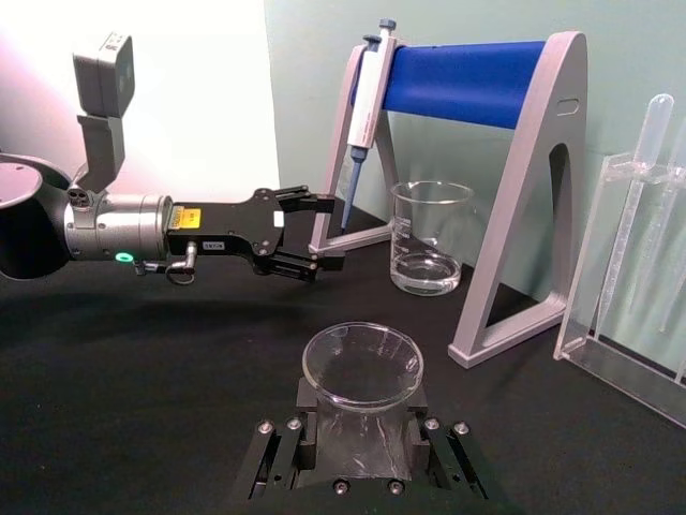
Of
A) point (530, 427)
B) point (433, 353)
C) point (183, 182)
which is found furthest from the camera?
point (183, 182)

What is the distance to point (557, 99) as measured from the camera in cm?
31.4

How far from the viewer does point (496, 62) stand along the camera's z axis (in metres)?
0.357

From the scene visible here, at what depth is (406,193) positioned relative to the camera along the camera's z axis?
52.2cm

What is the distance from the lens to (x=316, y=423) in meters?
0.142

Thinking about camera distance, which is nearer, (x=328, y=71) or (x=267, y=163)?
(x=328, y=71)

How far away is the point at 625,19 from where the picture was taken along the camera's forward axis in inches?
13.67

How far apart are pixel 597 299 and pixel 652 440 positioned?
0.122 meters

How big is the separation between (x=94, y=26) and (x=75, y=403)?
2.667ft

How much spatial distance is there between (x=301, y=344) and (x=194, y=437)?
132 millimetres

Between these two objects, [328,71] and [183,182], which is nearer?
[328,71]

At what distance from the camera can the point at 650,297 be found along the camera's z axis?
14.82 inches

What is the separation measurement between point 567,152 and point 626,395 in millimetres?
206

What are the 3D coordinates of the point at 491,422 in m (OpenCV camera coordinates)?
(0.116, 0.126, 0.322)

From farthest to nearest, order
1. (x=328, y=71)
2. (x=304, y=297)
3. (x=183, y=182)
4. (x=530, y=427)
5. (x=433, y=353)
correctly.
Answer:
(x=183, y=182) → (x=328, y=71) → (x=304, y=297) → (x=433, y=353) → (x=530, y=427)

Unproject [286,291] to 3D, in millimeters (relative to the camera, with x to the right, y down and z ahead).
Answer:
(-65, 41, 511)

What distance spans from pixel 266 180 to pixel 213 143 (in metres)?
0.166

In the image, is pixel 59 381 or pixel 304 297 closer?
pixel 59 381

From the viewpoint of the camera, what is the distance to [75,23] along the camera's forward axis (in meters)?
0.825

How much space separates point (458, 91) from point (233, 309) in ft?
1.064

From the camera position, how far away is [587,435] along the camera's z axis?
0.309m

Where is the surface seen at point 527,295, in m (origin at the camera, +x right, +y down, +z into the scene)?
(0.222, 0.045, 0.498)

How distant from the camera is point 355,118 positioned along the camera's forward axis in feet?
1.588
